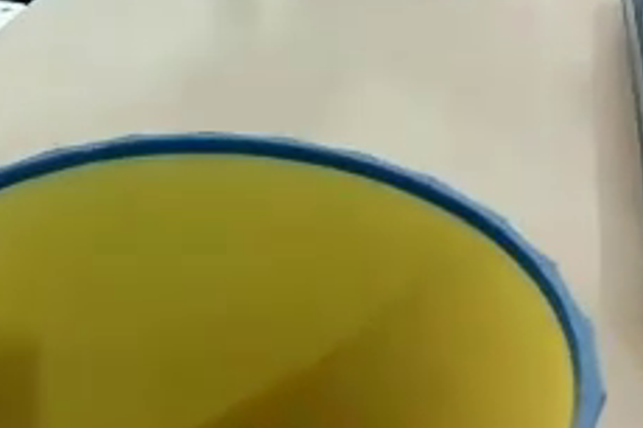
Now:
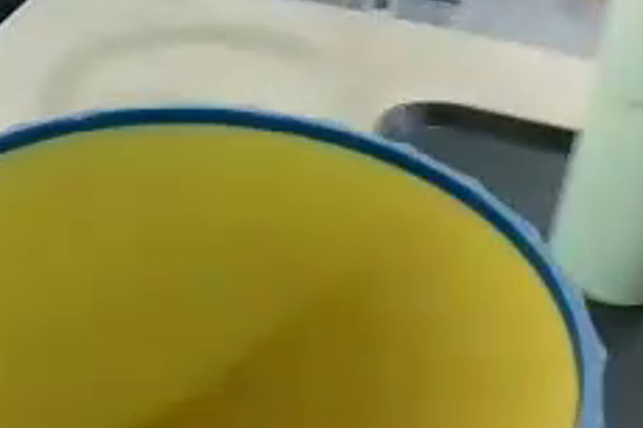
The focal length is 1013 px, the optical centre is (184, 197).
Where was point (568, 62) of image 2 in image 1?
out of view
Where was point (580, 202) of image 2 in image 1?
out of view
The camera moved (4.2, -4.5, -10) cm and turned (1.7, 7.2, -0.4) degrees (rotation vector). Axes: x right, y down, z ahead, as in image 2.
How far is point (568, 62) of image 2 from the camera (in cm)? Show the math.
In image 1: out of view, so can't triangulate
Estimated depth ~ 77.0 cm
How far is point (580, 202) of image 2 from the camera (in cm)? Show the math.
In image 1: out of view, so can't triangulate
Estimated depth ~ 48.2 cm
